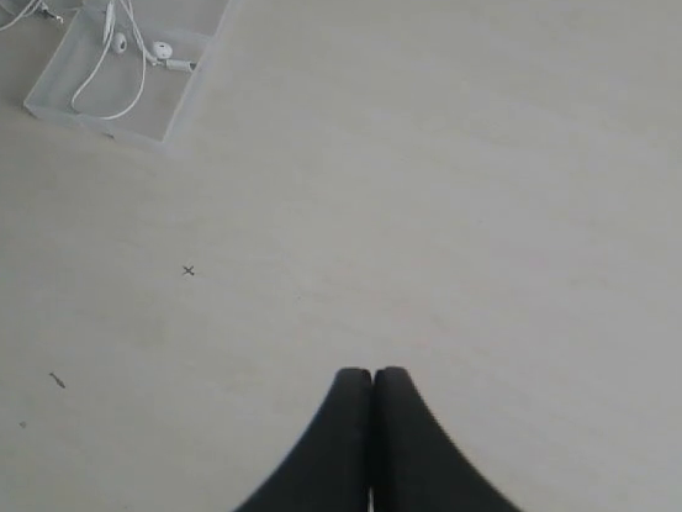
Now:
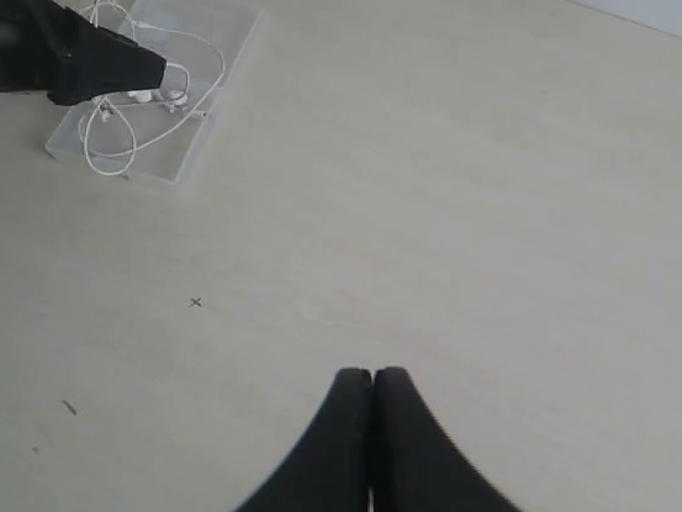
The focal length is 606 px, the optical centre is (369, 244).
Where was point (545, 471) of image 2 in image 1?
[555, 450]
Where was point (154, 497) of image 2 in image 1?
[146, 474]
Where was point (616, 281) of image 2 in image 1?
[634, 249]
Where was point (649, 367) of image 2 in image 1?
[668, 340]
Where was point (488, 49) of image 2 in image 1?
out of view
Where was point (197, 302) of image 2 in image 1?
[190, 271]
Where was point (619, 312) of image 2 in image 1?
[638, 282]
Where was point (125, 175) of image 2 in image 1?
[110, 134]
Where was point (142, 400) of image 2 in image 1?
[132, 373]
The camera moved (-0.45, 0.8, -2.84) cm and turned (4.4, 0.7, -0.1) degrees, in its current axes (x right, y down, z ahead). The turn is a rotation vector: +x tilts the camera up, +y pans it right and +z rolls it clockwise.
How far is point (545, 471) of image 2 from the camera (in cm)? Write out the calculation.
In image 1: (555, 450)
Lens distortion: small
With the camera's turn undone = (555, 450) rotated by (-4.4, -0.7, 0.1) degrees = (552, 503)
Shift in y = 503 - 471 = 32 px
Pixels from centre = 503 - 244 = 259 px
Depth = (focal length * move down - pixels from centre * move ahead) / shift = (606 * 0.8 - 259 * (-2.84)) / 32 = (484.8 - (-735.56)) / 32 = 1220.36 / 32 = 38.1 cm
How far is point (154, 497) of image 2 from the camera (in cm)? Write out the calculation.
In image 1: (146, 474)
Lens distortion: small
With the camera's turn undone = (146, 474) rotated by (-4.4, -0.7, 0.1) degrees = (130, 530)
Shift in y = 530 - 497 = 33 px
Pixels from centre = 530 - 244 = 286 px
Depth = (focal length * move down - pixels from centre * move ahead) / shift = (606 * 0.8 - 286 * (-2.84)) / 33 = (484.8 - (-812.24)) / 33 = 1297.04 / 33 = 39.3 cm
